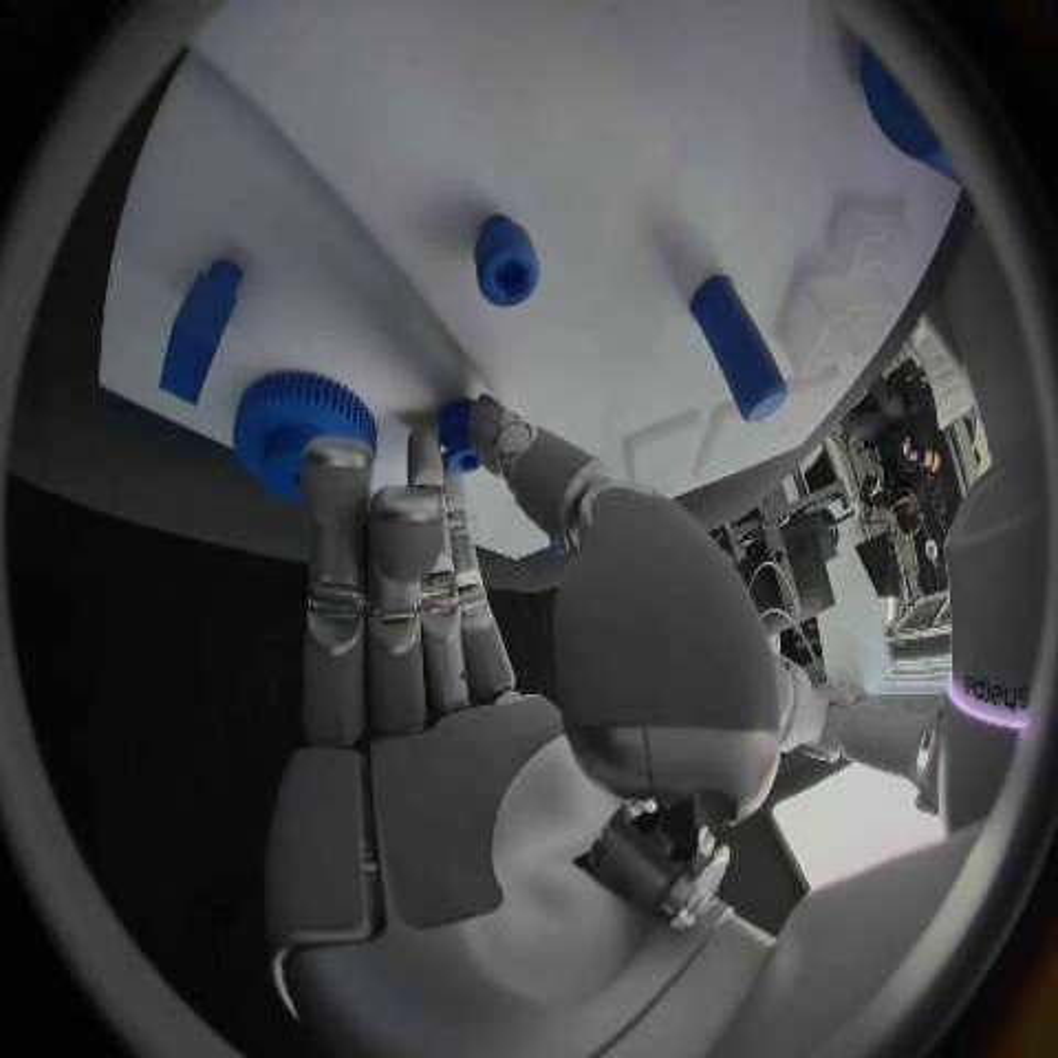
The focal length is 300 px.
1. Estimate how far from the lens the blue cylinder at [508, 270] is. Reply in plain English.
It's about 2.2 inches away.
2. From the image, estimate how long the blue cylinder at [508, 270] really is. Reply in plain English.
Approximately 0.7 inches.
